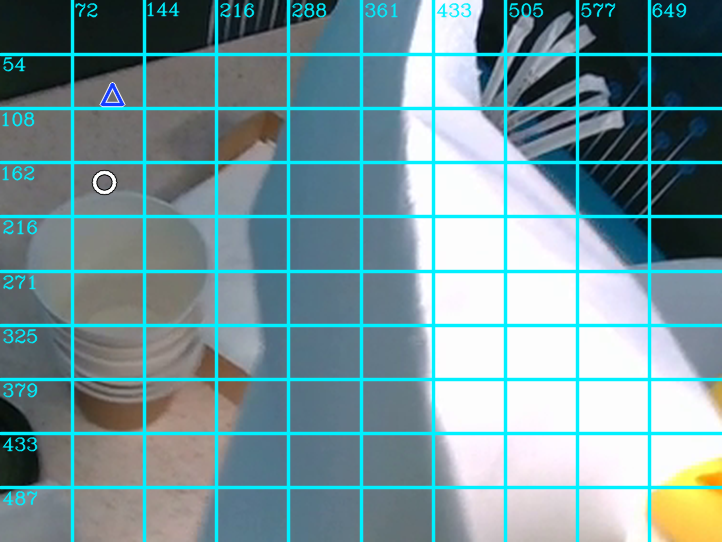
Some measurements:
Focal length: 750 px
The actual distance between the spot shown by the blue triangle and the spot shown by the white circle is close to 3.9 inches.
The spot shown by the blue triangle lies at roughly 27.3 inches from the camera.
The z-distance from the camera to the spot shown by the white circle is 25.2 inches.
